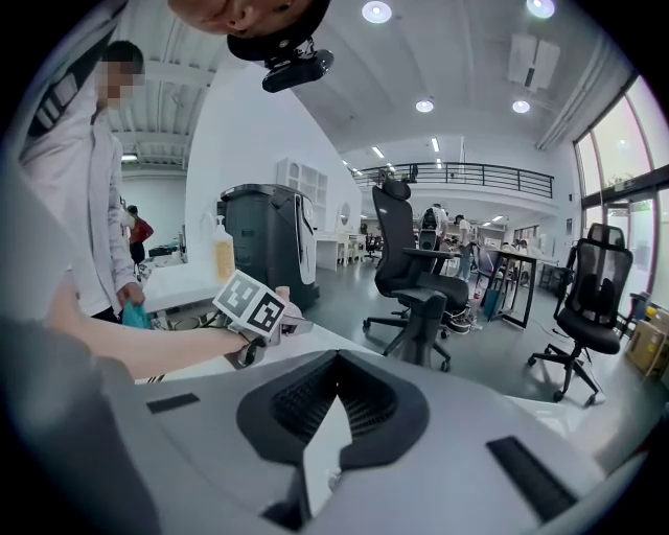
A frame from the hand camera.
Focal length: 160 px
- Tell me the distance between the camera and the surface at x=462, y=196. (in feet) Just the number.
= 13.2
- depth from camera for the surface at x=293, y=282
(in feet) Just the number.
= 4.0
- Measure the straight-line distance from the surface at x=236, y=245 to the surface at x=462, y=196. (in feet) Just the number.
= 20.0
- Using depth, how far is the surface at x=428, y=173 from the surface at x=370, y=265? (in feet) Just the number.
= 14.1
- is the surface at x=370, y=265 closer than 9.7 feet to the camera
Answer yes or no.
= No.
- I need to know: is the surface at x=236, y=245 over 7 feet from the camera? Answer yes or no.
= No.
